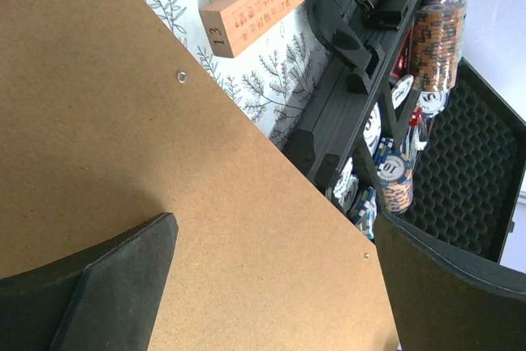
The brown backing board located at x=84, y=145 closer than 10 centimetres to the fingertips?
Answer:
Yep.
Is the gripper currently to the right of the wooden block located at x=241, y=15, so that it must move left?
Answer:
Yep.
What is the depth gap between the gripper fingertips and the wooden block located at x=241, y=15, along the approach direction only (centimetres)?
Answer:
Around 9.3 centimetres to go.
